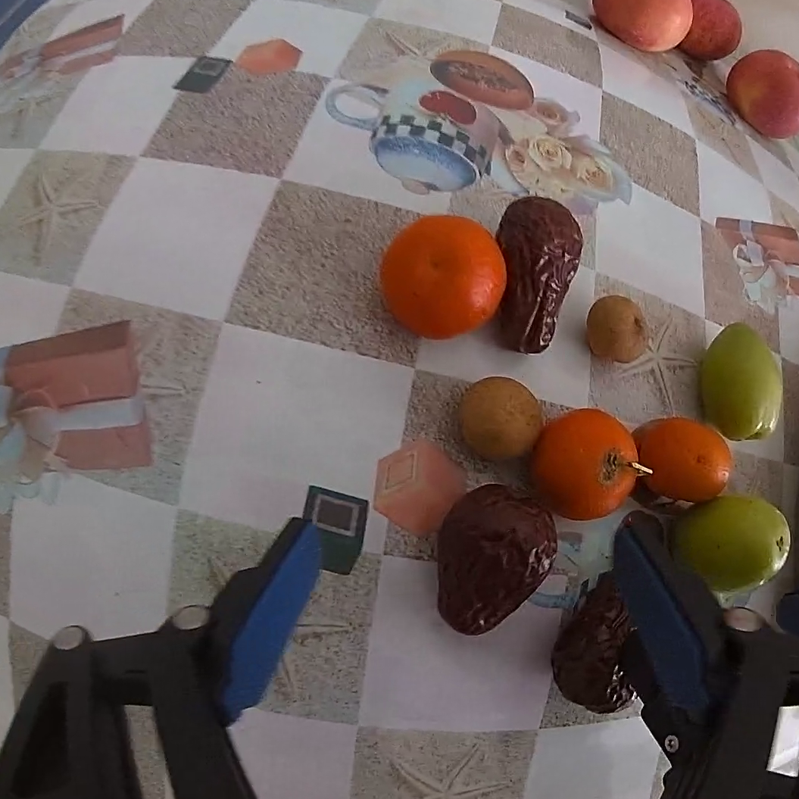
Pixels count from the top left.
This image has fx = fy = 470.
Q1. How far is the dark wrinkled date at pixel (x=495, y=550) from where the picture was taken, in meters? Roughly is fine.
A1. Approximately 0.12 meters.

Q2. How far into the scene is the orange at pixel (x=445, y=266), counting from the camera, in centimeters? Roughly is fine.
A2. Approximately 13 centimeters.

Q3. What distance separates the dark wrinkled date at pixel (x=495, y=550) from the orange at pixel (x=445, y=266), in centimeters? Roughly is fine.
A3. Approximately 8 centimeters.

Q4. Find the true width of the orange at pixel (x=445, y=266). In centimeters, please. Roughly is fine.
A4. Approximately 4 centimeters.

